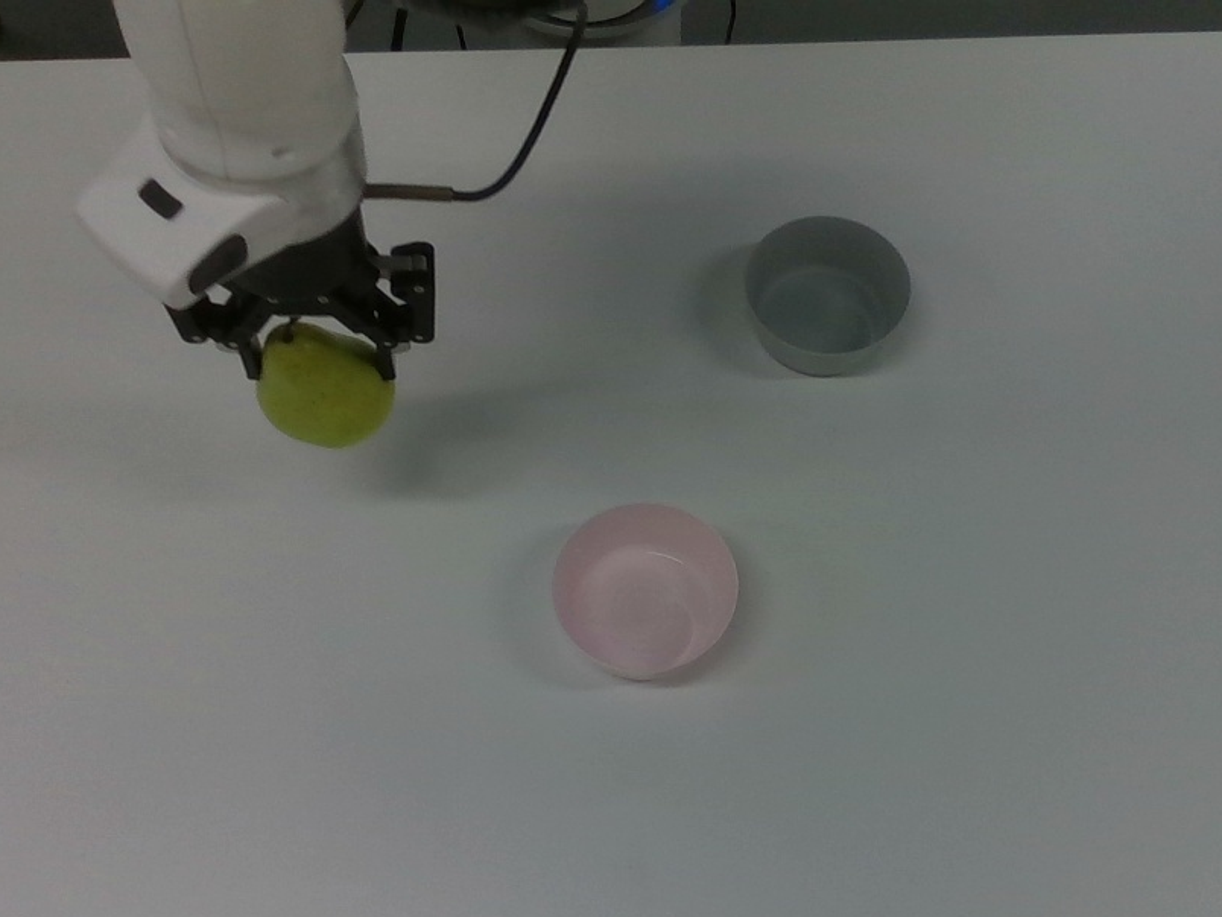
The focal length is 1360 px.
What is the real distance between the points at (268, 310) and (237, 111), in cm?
18.0
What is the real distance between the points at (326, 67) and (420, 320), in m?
0.205
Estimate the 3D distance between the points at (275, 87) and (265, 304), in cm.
18.7
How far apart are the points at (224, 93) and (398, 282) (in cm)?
19.4
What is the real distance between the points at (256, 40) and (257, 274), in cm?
16.1
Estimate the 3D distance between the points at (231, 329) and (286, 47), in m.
0.245
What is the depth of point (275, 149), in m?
0.574
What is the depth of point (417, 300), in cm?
72.9
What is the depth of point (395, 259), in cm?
71.7
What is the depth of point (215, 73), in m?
0.527
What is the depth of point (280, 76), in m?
0.537
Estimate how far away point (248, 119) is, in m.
0.556
